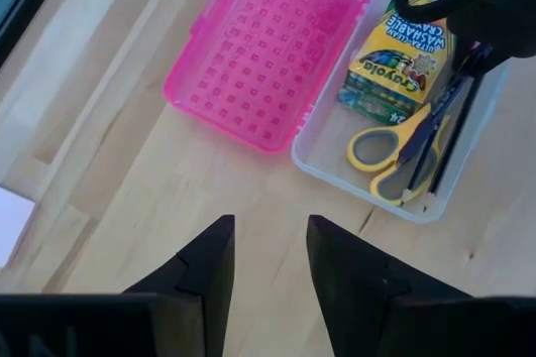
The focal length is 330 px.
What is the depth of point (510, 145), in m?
0.293
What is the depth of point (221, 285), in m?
0.081
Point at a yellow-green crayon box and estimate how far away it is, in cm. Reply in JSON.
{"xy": [397, 65], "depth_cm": 29.3}
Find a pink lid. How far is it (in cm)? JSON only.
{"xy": [253, 66], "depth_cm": 34.5}
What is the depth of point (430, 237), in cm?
28.8
